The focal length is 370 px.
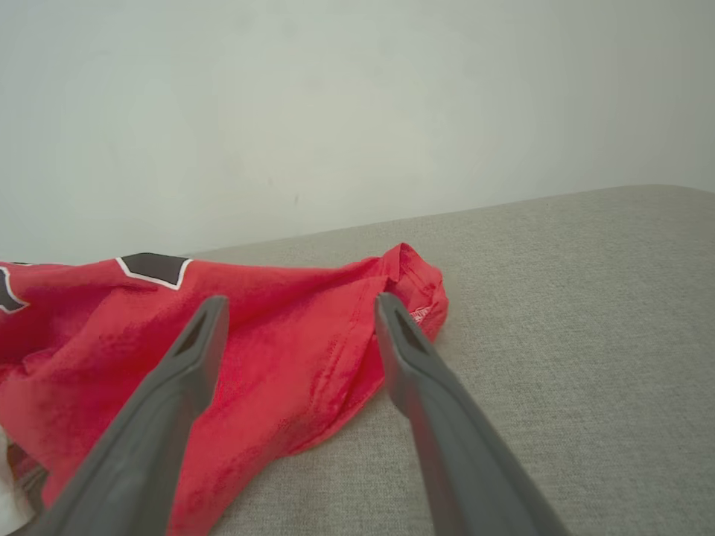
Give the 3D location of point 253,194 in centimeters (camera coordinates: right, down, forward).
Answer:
(-16.8, -12.0, 58.9)

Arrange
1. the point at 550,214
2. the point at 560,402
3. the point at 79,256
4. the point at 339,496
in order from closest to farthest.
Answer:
the point at 339,496 < the point at 560,402 < the point at 550,214 < the point at 79,256

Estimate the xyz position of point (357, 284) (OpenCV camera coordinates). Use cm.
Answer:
(0.0, 1.2, 27.4)

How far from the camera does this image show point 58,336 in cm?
19.0

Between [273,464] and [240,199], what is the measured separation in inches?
19.21

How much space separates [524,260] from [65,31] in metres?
0.66

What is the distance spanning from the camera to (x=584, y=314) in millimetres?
244

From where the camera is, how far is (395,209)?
0.60 metres

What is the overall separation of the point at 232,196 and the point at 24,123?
349 mm

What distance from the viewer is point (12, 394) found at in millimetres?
157

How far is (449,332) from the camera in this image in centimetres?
24.1

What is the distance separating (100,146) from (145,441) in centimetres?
65.3

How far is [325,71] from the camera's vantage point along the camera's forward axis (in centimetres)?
51.6

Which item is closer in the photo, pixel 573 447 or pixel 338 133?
pixel 573 447

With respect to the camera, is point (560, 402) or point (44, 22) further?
point (44, 22)

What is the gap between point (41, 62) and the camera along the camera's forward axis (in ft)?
1.61

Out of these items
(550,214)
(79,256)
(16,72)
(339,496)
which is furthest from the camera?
(79,256)

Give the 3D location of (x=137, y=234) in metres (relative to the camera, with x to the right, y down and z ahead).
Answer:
(-0.390, -0.062, 0.614)

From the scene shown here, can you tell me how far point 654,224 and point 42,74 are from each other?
0.78m

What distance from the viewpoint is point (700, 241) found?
1.011 ft

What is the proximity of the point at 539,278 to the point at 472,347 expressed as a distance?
0.09 metres

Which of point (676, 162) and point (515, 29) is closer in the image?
point (515, 29)

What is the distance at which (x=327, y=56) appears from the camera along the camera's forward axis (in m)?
0.51
